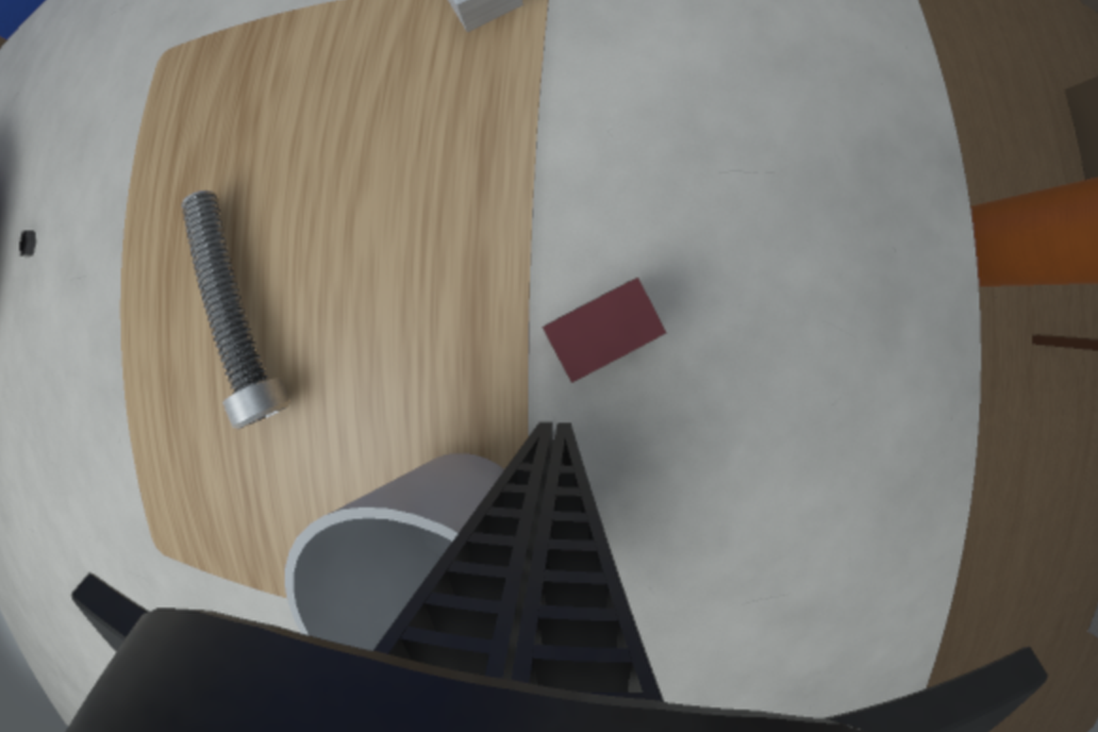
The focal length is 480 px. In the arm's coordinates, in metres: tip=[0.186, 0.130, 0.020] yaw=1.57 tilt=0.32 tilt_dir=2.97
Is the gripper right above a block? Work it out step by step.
Block: at (604, 329)
Going straight down, the gripper lands at: (567, 370)
Gap right in the image: about 0.014 m
Gap up in the image: about 0.019 m
Image right, in the arm's axes = (cos(yaw), sin(yaw)) = (cos(1.57), sin(1.57)) = (0.001, 1.000)
Image up, in the arm's axes = (-sin(yaw), cos(yaw)) = (-1.000, 0.001)
Move = gap right * image right + gap up * image up = 0.014 * (0.001, 1.000) + 0.019 * (-1.000, 0.001) = (-0.019, 0.014) m
New position = tip + move = (0.186, 0.130) + (-0.019, 0.014) = (0.167, 0.144) m
Distance to move = sqrt((-0.019)^2 + 0.014^2) = 0.024 m
Lined up (within 0.02 m)? 0.024 >= 0.02, so no
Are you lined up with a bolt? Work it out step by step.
Bolt: at (229, 316)
Going straight down, the gripper lands at: (567, 370)
Gap right in the image: about -0.151 m
Gap up in the image: about 0.018 m
Image right, in the arm's axes = (cos(yaw), sin(yaw)) = (cos(1.57), sin(1.57)) = (0.001, 1.000)
Image up, in the arm's axes = (-sin(yaw), cos(yaw)) = (-1.000, 0.001)
Move = gap right * image right + gap up * image up = -0.151 * (0.001, 1.000) + 0.018 * (-1.000, 0.001) = (-0.018, -0.151) m
New position = tip + move = (0.186, 0.130) + (-0.018, -0.151) = (0.168, -0.021) m
Distance to move = sqrt((-0.018)^2 + (-0.151)^2) = 0.152 m
Lined up (within 0.02 m)? 0.152 >= 0.02, so no
